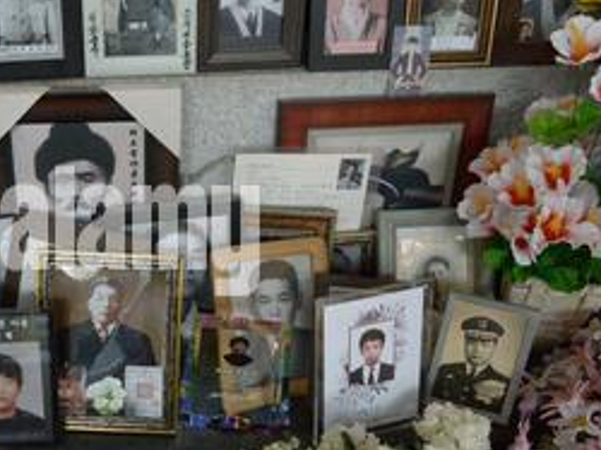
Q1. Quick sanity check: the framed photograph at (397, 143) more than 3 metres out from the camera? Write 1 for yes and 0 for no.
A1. 0

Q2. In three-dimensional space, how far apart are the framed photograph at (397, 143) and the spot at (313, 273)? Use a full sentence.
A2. Measured in 3D, the distance from the framed photograph at (397, 143) to the spot at (313, 273) is 0.24 metres.

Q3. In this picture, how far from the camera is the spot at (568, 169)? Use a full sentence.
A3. The depth of the spot at (568, 169) is 1.66 metres.

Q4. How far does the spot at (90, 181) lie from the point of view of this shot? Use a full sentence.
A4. The range from the camera to the spot at (90, 181) is 1.85 metres.

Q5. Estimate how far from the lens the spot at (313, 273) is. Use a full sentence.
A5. The camera sees the spot at (313, 273) at a depth of 1.84 metres.

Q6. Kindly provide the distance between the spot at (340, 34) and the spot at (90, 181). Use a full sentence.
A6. The distance separating the spot at (340, 34) and the spot at (90, 181) is roughly 0.43 metres.

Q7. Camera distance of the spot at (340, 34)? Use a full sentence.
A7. The estimated depth of the spot at (340, 34) from the camera is 1.75 metres.

